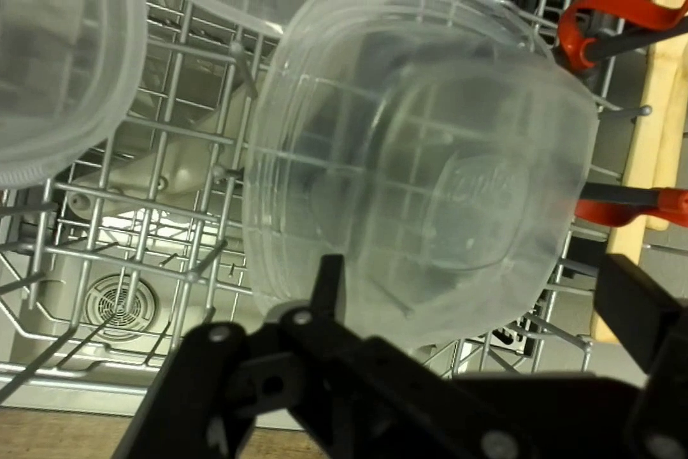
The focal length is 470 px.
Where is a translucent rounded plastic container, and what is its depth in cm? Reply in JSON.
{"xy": [425, 126], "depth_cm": 18.9}
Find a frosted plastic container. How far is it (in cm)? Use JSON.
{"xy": [258, 20], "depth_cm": 20.5}
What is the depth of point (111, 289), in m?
0.567
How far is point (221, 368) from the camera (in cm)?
9.6
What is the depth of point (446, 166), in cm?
19.6
